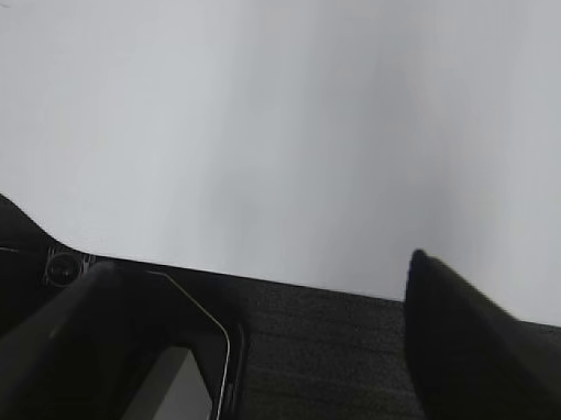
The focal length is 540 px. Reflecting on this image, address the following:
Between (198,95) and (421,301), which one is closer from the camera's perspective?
(421,301)

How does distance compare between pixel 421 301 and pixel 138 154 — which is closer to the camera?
pixel 421 301

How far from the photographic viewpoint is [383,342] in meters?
1.003

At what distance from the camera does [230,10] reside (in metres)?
0.257

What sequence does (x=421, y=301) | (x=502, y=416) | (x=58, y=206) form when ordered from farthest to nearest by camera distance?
(x=58, y=206) → (x=421, y=301) → (x=502, y=416)

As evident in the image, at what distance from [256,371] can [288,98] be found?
81.6cm

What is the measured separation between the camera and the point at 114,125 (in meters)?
0.256

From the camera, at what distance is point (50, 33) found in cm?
25.6

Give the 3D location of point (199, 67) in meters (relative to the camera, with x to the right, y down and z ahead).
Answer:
(-0.039, -0.069, 0.257)

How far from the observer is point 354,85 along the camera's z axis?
25.8 centimetres

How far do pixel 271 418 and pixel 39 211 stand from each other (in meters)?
0.839

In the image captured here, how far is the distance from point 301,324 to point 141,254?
77.1cm

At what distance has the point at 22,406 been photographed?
73 mm

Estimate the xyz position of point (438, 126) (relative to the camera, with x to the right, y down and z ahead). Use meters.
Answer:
(0.075, -0.040, 0.258)

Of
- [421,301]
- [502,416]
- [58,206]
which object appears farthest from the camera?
[58,206]

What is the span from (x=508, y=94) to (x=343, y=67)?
7.9cm

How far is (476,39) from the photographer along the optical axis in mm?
258

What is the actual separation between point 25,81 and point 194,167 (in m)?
0.091

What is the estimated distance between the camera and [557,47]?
25.9 centimetres

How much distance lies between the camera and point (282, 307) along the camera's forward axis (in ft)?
3.269

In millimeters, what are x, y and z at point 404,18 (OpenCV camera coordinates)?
(60, -92, 258)

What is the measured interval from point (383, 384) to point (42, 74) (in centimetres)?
89.3

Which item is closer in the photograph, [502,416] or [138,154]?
[502,416]
